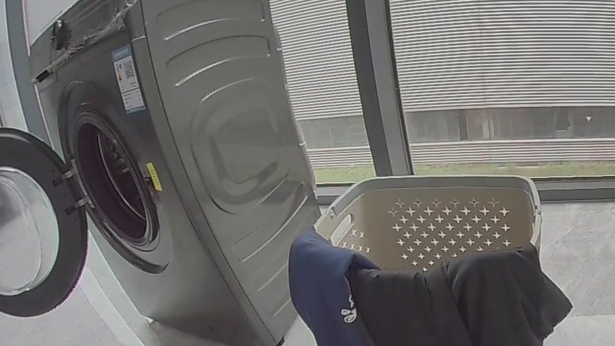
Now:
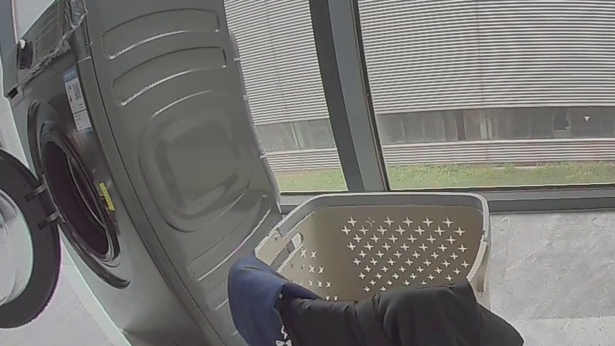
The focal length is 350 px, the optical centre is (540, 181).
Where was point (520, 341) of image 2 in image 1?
[569, 307]
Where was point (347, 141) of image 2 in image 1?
[379, 134]
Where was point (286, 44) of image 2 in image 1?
[316, 39]
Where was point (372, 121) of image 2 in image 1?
[400, 115]
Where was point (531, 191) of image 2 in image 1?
[552, 182]
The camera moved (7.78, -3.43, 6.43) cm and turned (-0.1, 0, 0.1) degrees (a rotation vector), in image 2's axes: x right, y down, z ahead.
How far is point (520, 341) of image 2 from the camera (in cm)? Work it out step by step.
In image 1: (569, 307)
Lens distortion: too large to triangulate
Estimated depth ≈ 49.0 cm
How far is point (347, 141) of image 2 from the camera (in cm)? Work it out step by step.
In image 1: (379, 134)
Lens distortion: too large to triangulate
Estimated depth ≈ 100.4 cm
